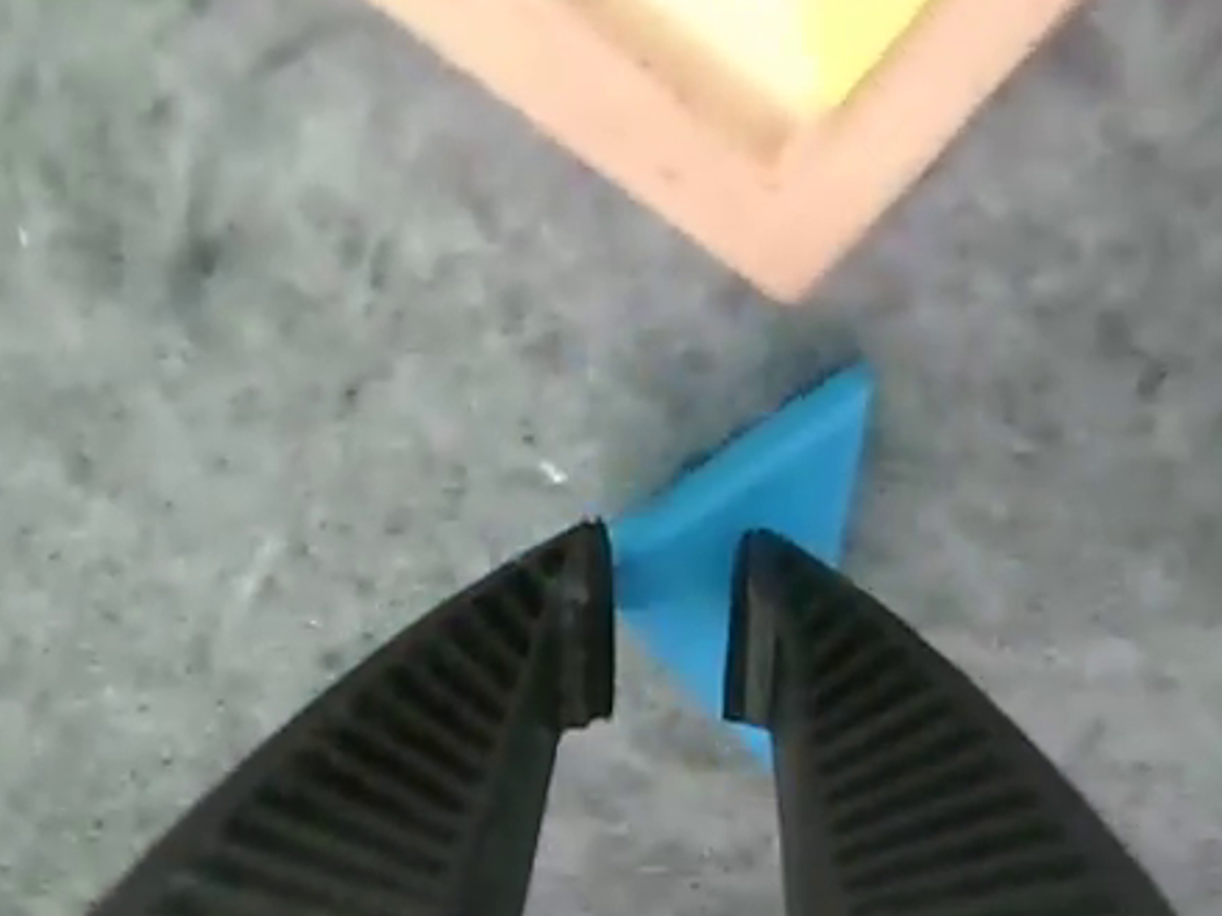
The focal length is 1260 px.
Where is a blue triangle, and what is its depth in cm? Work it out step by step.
Pixel: (778, 480)
Edge pixels: (646, 642), (866, 362)
Apparent size = √((866 - 646)² + (642 - 362)²) = 356 px
Physical size ≈ 3.5 cm
Depth = focal length × physical size / apparent size = 1260 × 3.5 / 356 = 12.4 cm
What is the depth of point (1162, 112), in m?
0.111
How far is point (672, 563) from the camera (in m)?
0.122
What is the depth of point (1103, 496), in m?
0.128
